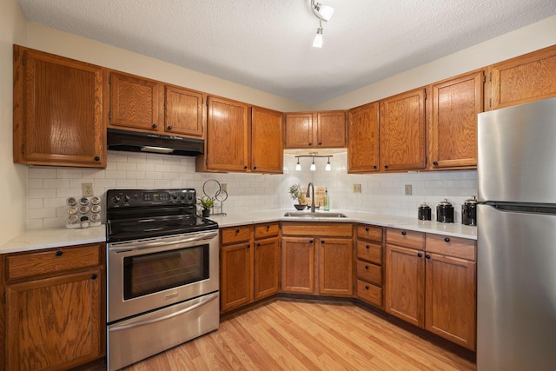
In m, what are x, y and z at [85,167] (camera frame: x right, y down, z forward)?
(-1.55, -0.15, 1.95)

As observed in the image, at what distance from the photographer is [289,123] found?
311cm

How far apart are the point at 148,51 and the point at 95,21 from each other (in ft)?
1.56

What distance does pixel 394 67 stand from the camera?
2.62 m

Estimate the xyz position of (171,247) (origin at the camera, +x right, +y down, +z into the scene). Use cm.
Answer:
(-85, 49, 192)

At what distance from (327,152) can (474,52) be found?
5.83ft

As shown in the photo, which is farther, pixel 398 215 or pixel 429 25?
pixel 398 215

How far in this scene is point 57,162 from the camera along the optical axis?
5.98 ft

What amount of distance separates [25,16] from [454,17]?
3.30 m

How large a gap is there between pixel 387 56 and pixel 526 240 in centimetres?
192

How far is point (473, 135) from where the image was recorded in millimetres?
1960

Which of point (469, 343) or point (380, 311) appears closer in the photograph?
point (469, 343)

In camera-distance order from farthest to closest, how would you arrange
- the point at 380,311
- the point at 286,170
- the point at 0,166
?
1. the point at 286,170
2. the point at 380,311
3. the point at 0,166

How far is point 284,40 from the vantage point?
214 centimetres

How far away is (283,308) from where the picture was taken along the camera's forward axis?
2539 millimetres

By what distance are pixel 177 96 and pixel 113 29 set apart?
68 cm

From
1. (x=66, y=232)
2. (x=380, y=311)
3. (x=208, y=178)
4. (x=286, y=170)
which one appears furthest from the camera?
(x=286, y=170)

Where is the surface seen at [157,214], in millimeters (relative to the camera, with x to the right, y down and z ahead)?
(-1211, 289, 2434)

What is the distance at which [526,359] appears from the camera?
136 centimetres

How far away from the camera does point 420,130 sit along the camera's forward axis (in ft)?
7.52

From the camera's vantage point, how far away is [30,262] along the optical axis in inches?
57.9

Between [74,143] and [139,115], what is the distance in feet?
1.76
